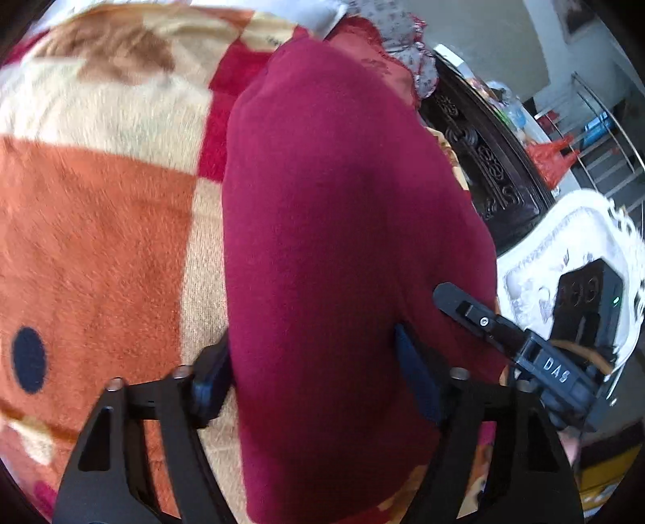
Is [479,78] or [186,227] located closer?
[186,227]

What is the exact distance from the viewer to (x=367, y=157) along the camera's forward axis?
10.5cm

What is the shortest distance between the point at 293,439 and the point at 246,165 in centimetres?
11.1

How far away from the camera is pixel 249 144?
0.314 feet

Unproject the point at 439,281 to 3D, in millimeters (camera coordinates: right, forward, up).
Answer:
(75, 141, -11)

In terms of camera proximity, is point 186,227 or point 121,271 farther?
point 186,227

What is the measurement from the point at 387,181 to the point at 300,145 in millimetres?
46

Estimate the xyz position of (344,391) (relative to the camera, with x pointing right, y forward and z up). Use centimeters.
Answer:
(1.0, 8.8, -5.0)

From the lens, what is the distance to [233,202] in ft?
0.305

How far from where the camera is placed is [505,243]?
77.1cm

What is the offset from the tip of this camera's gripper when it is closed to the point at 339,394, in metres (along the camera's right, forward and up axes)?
(0.008, -0.044, -0.016)

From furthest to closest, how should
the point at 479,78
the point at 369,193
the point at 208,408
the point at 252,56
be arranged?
the point at 479,78 → the point at 252,56 → the point at 369,193 → the point at 208,408

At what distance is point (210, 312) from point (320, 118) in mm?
107

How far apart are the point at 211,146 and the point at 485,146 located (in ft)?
3.638

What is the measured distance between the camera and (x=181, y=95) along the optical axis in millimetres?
116

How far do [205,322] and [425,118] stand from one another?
133.4 cm

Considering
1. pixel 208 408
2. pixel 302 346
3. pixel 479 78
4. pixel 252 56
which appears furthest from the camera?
pixel 479 78

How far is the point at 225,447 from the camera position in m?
0.092

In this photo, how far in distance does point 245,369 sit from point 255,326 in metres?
0.018

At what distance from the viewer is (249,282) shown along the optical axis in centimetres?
8.5

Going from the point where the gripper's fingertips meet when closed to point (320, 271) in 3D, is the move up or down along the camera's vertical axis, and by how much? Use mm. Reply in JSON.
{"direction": "up", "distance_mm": 32}

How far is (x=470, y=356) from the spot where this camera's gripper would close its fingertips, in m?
0.107

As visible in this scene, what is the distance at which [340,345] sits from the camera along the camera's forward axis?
0.088 metres

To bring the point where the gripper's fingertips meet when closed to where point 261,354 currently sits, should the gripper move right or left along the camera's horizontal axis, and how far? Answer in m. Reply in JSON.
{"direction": "left", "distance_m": 0.020}

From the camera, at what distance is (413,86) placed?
0.662 meters

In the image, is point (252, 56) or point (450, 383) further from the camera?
point (252, 56)

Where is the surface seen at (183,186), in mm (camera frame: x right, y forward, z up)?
(-72, 114, 41)
